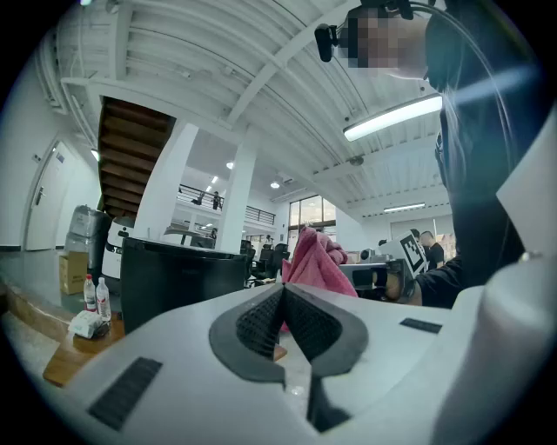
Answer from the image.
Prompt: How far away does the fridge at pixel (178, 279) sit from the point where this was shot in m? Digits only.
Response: 0.33

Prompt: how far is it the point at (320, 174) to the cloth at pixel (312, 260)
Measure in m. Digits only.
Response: 2.76

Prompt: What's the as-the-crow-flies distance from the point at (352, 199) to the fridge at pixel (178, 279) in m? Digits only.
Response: 4.21

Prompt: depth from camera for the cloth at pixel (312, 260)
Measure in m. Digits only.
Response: 0.15

